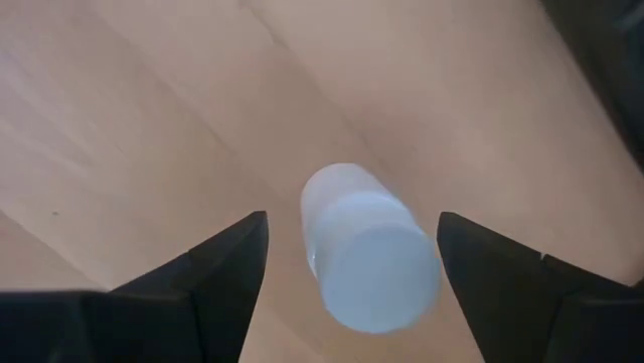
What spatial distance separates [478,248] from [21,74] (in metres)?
0.190

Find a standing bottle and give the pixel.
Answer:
[367,253]

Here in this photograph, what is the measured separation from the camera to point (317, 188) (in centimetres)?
15.2

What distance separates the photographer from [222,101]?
15.3 cm

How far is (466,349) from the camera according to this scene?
20.7cm

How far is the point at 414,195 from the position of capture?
6.95 inches

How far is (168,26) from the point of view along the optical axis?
142 millimetres

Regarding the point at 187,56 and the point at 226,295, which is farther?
the point at 187,56

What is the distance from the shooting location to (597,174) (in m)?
0.187

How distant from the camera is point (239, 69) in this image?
0.150m

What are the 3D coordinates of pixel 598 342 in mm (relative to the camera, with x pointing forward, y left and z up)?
(51, -44, -26)

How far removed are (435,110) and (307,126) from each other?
0.217 feet

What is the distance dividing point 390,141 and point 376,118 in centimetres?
1.4

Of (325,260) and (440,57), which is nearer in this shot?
(325,260)

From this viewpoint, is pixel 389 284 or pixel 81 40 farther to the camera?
pixel 81 40

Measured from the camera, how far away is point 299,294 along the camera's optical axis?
183mm

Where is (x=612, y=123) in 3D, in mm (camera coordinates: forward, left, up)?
(180, -162, 32)

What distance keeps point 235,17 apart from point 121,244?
124mm
